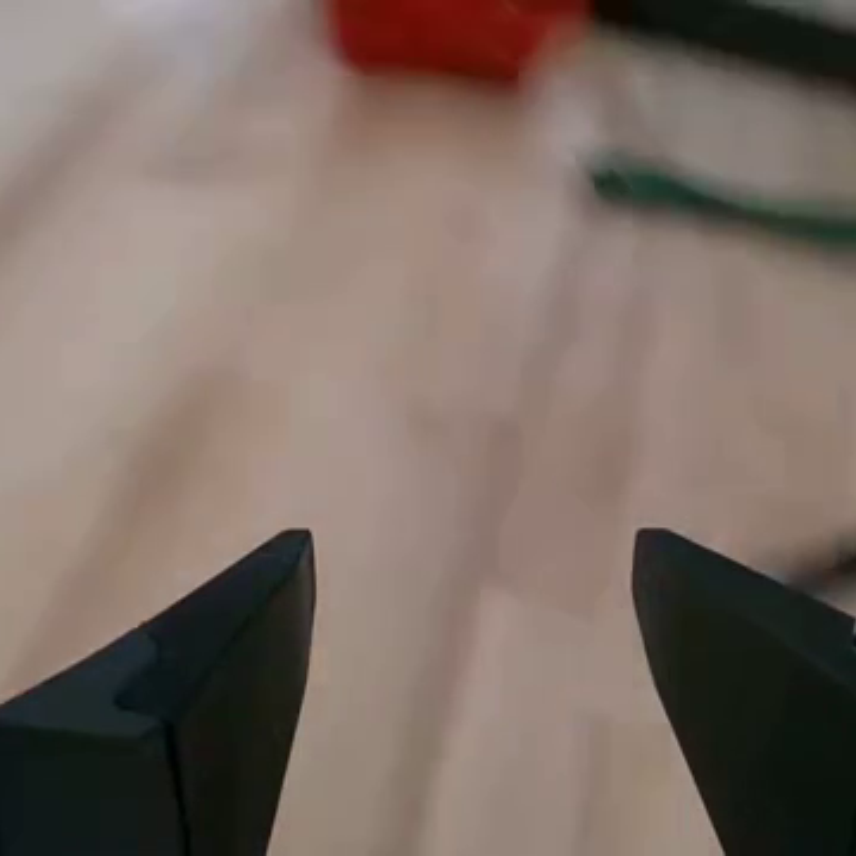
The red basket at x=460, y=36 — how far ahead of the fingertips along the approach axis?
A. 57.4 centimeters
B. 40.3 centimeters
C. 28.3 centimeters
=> B
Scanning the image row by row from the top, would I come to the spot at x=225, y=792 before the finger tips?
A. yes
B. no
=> B
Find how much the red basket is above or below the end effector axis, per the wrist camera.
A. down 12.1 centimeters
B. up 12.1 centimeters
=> B
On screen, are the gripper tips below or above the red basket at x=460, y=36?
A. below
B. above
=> A
